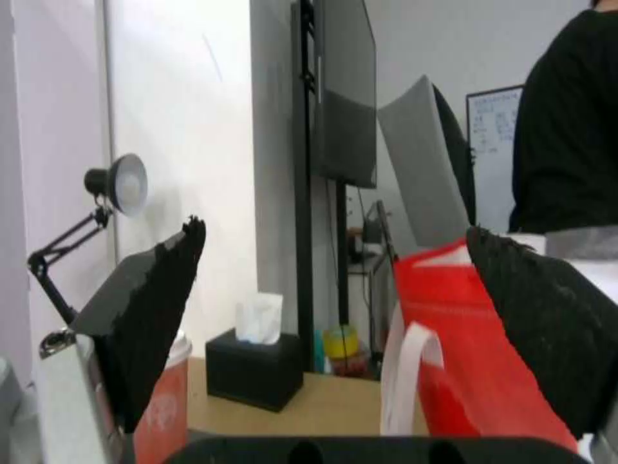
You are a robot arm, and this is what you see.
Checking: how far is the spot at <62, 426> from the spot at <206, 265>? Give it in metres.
0.913m.
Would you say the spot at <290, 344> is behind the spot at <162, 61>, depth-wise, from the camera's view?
No.
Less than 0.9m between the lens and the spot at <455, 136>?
No.
